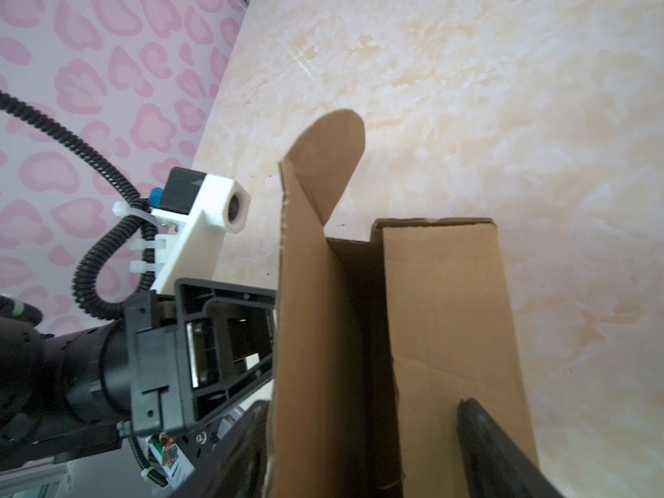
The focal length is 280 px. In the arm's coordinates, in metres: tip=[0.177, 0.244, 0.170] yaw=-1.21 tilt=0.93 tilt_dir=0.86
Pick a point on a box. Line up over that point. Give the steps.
Box: pixel (396, 340)
Where the gripper would land: (469, 378)
Offset right in the image ≈ 0.010 m (measured in the arm's xy plane; from this camera angle, the point appears left of the landing spot)
Offset up in the image ≈ 0.023 m
Image right, in the arm's axes = (cos(yaw), sin(yaw)) = (cos(-1.21), sin(-1.21)) = (0.353, -0.936)
Image up, in the arm's axes = (-sin(yaw), cos(yaw)) = (0.936, 0.353)
Move = offset right × image right + offset up × image up = 0.010 × (0.353, -0.936) + 0.023 × (0.936, 0.353) = (0.025, -0.001) m
Goal = tip + move = (0.177, 0.244) + (0.025, -0.001) = (0.202, 0.243) m
Distance to move = √(0.025² + (-0.001)²) = 0.025 m
Lined up before the move (within 0.02 m)? 0.025 ≥ 0.02, so no
